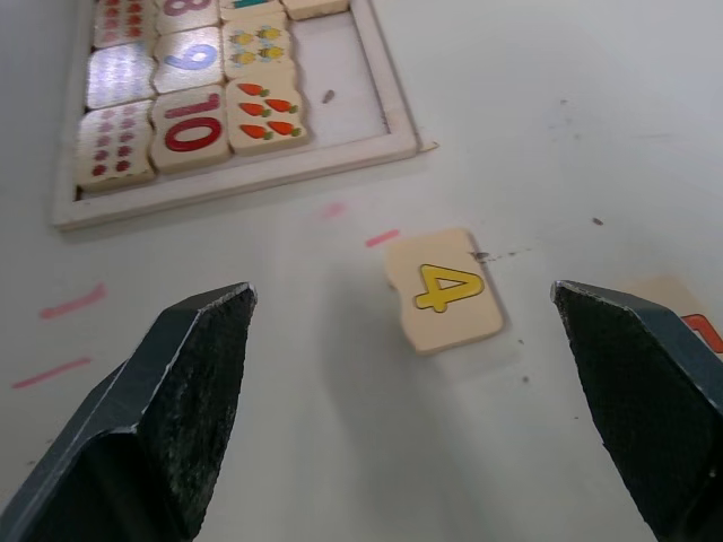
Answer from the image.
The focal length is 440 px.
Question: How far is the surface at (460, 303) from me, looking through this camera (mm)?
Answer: The depth is 131 millimeters.

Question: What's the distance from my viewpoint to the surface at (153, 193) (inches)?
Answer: I'd estimate 6 inches.

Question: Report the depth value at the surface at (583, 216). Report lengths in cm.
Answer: About 15 centimeters.

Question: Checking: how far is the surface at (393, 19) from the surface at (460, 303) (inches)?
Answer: They're about 5 inches apart.

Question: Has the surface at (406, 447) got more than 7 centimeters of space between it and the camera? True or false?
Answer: true

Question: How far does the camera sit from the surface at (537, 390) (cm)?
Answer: 12 centimeters from the camera.

